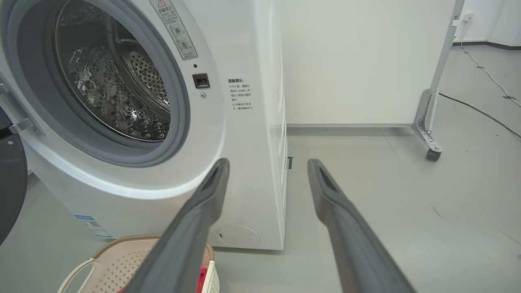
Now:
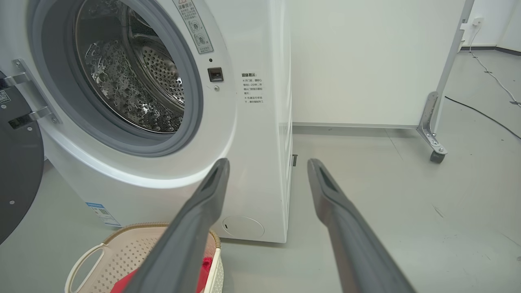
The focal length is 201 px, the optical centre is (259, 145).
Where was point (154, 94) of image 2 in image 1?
[144, 100]
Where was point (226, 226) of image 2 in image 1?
[221, 235]
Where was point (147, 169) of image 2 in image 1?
[136, 179]
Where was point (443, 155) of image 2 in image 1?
[439, 153]
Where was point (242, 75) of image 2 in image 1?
[229, 80]
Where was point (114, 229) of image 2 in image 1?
[105, 241]
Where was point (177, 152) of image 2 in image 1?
[166, 162]
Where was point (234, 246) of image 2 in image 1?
[229, 255]
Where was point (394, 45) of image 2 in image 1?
[386, 43]
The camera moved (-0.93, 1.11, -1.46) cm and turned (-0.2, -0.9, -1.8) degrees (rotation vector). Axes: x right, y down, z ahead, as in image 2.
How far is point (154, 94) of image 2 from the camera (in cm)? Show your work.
Match in image 1: (144, 100)
Lens distortion: small
With the camera's turn undone = (144, 100) rotated by (0.2, 0.9, 1.8) degrees = (150, 96)
Shift in x = 150 - 154 = -4 px, too small to triangulate
Depth by eye ≈ 70.6 cm
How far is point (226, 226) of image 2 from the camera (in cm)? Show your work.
Match in image 1: (221, 235)
Lens distortion: small
With the camera's turn undone = (221, 235) rotated by (0.2, 0.9, 1.8) degrees = (222, 233)
Shift in y = 233 - 226 = 7 px, too small to triangulate
Depth by eye ≈ 50.7 cm
